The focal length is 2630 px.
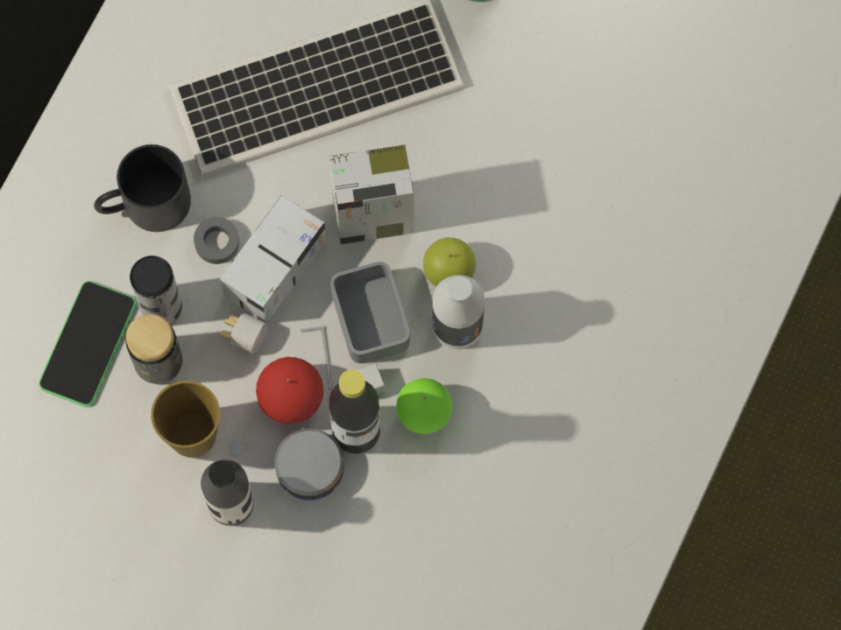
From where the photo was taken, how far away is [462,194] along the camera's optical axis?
335.2 centimetres

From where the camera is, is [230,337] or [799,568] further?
[799,568]

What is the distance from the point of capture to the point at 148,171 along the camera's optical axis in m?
3.355

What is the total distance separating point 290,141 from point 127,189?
8.51 inches

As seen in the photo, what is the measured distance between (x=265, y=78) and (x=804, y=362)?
1.126 meters

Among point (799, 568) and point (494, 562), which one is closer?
point (494, 562)

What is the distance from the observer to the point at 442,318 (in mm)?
3189

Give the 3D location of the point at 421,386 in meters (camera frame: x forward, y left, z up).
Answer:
(3.217, -0.002, -0.087)

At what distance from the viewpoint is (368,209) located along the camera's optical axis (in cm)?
321.8

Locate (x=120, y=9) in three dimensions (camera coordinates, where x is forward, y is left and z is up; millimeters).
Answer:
(3424, 391, 399)

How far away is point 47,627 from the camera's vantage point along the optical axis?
3.192m

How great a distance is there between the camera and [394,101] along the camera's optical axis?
3372 millimetres

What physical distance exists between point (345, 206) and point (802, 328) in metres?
1.145

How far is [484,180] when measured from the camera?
335.7cm

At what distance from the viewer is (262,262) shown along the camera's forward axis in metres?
3.247

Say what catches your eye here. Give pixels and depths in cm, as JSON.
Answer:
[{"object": "mug", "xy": [150, 189], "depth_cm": 334.9}, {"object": "jar", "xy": [153, 349], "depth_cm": 317.2}]

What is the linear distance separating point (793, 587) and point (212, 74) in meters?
1.253
